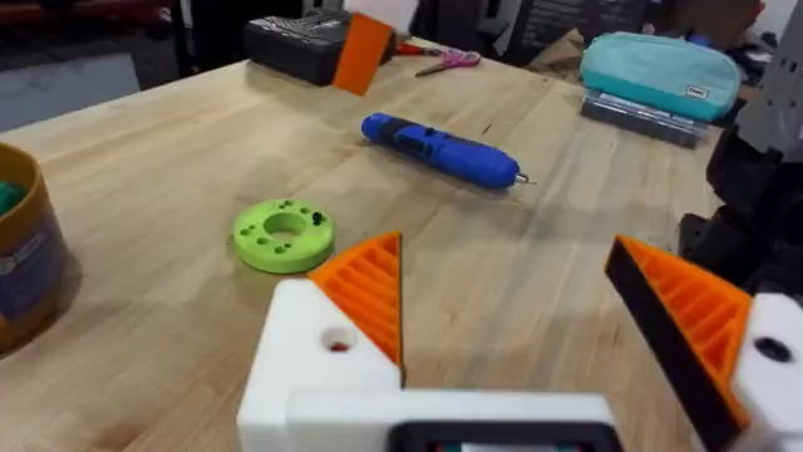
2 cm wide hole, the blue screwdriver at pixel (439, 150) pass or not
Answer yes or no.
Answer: No
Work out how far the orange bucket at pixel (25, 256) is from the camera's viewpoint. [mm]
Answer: Its depth is about 280 mm.
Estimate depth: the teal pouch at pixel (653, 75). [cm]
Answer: The camera is 74.0 cm from the teal pouch at pixel (653, 75).
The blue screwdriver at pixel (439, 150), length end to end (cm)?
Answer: I'd put the blue screwdriver at pixel (439, 150) at 21.8 cm.
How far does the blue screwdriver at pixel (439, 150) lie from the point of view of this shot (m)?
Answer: It's about 0.540 m away.
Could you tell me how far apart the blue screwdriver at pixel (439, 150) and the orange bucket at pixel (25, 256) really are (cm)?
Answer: 39.6 cm or so.
